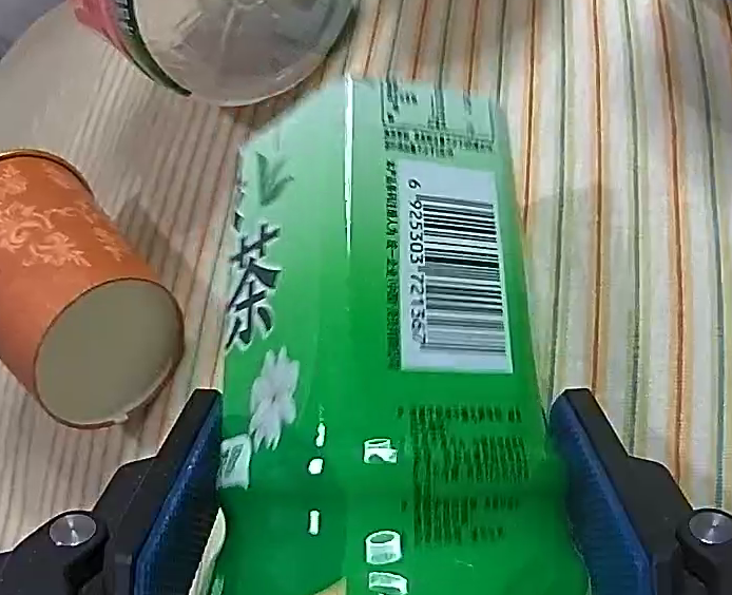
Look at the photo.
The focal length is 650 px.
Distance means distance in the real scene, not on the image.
dist pixel 99,472 to pixel 1,223 ... 9 cm
depth at pixel 1,223 ... 18 cm
camera-to-pixel 99,472 distance ... 20 cm
depth order pixel 68,35 vs pixel 85,196 - farther ... pixel 68,35
pixel 276,295 z distance from camera ... 10 cm
